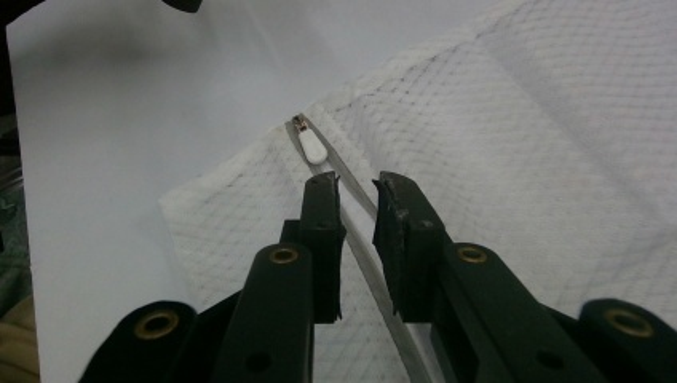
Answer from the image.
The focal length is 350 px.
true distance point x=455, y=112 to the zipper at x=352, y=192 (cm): 6.6
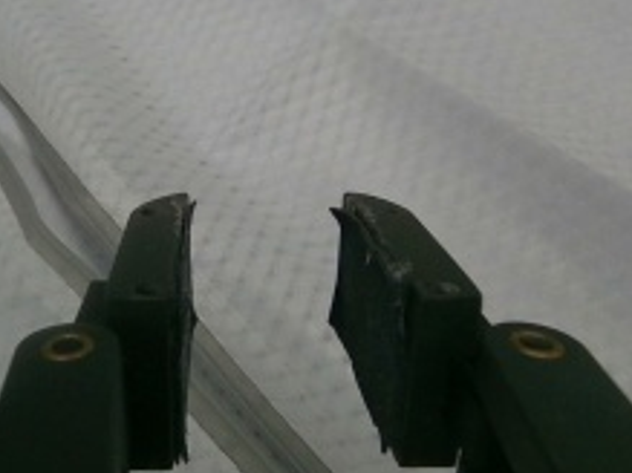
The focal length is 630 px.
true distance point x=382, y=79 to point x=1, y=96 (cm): 12.6
